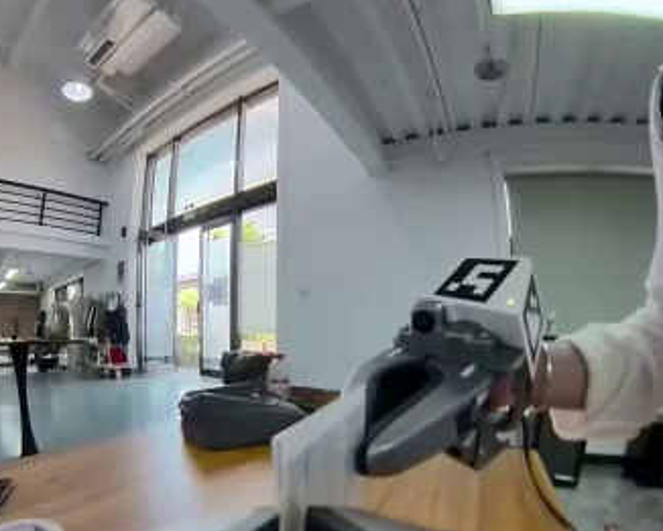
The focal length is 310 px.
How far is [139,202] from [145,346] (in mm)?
2610

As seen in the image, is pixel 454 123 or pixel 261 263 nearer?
pixel 454 123

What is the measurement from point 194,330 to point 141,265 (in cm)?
162.5

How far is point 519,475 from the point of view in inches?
19.22

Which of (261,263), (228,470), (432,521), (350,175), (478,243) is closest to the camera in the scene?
(432,521)

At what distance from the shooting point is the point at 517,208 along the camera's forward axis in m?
2.628

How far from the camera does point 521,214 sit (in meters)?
2.605

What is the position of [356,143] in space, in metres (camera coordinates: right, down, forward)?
(0.221, -1.022, 2.639)

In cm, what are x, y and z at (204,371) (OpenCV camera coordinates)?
(-185.9, 149.5, 403.7)

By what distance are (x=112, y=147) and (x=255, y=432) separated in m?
6.603

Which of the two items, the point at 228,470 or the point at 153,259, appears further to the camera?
the point at 153,259

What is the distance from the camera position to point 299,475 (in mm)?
95

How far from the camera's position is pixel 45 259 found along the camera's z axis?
4470mm

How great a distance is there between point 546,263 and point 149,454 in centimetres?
298.7

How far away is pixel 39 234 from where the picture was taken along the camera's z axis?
13.439 feet

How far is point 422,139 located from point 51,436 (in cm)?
415.9

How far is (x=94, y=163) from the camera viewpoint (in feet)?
17.141

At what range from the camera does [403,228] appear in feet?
9.616

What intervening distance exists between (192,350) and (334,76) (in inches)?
156.97

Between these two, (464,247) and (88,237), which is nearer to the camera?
(464,247)

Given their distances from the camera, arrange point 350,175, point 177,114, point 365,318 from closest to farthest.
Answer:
1. point 365,318
2. point 350,175
3. point 177,114

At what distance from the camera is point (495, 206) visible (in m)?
2.617

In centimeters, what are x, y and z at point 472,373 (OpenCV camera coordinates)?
(9.7, 6.7, 19.2)
